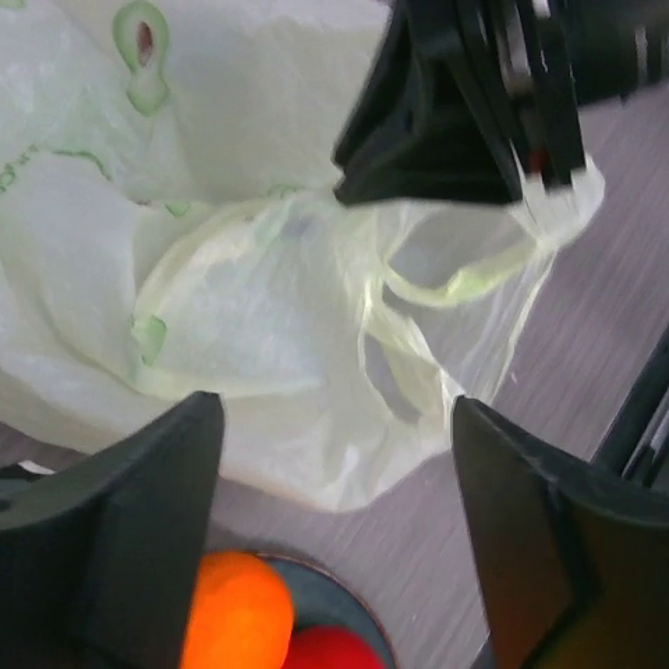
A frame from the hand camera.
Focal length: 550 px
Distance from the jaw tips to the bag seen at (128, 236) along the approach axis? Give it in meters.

0.125

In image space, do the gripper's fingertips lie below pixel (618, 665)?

No.

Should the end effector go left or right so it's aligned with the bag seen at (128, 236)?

left

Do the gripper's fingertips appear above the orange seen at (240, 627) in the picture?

Yes.

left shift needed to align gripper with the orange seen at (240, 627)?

Yes.

